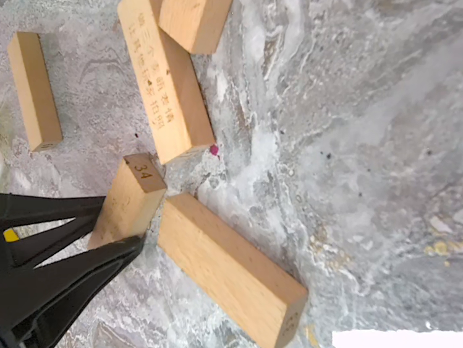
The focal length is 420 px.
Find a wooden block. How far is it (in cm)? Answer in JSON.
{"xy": [250, 286], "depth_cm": 16.2}
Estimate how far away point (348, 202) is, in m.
0.143
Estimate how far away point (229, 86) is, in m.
0.175
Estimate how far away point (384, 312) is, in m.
0.139
